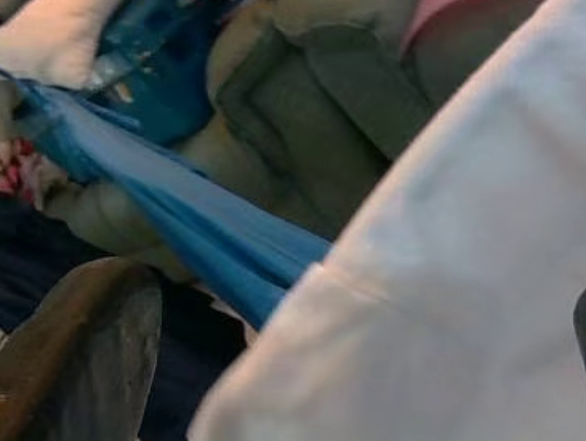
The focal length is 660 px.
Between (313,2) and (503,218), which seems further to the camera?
(313,2)

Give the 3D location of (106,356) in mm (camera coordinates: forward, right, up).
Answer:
(80, -23, -17)

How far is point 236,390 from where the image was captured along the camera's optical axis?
0.185m

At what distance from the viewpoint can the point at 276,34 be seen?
110.4 centimetres

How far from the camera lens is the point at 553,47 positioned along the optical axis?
0.158 meters

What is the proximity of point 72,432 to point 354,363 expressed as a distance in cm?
11.5

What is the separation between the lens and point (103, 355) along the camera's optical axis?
79 mm

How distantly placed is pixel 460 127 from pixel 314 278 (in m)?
0.055

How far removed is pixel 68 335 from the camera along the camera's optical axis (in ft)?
0.243

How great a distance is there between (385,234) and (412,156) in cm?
2.2

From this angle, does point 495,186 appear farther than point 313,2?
No

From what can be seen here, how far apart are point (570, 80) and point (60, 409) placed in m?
0.140

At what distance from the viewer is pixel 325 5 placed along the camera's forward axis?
3.315ft

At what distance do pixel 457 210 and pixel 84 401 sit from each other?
119mm

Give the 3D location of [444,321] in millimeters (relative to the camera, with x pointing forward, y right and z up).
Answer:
(173, 41, -27)

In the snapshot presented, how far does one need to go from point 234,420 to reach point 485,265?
0.083 m

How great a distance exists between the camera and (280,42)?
1110mm

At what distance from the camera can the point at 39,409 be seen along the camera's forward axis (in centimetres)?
6.3

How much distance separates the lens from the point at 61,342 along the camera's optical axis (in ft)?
0.238

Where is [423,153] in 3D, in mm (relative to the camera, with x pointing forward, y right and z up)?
(171, 34, 18)
